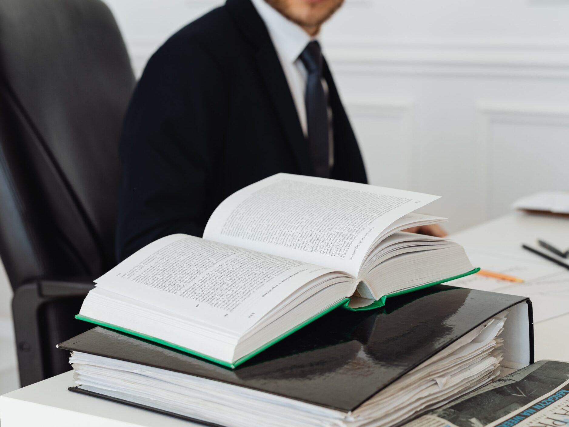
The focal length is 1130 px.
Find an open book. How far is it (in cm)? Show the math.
Location: (275, 267)
Opposite edges: (79, 317), (442, 220)
Size in the image = √((442 − 79)² + (317 − 220)²) = 376 px
Real size ≈ 31.9 cm
Distance = focal length × real size ÷ size in the image = 1130 × 31.9 ÷ 376 = 95.9 cm
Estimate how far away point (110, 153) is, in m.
1.62
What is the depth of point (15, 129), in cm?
146.8
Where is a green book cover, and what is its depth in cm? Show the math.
Location: (277, 339)
Opposite edges: (75, 317), (479, 268)
Size in the image = √((479 − 75)² + (317 − 268)²) = 407 px
Real size ≈ 33.3 cm
Distance = focal length × real size ÷ size in the image = 1130 × 33.3 ÷ 407 = 92.5 cm
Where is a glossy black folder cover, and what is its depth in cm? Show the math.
Location: (334, 347)
Opposite edges: (59, 347), (532, 324)
Size in the image = √((532 − 59)² + (347 − 324)²) = 474 px
Real size ≈ 36.9 cm
Distance = focal length × real size ÷ size in the image = 1130 × 36.9 ÷ 474 = 88.0 cm
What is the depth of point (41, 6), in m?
1.56
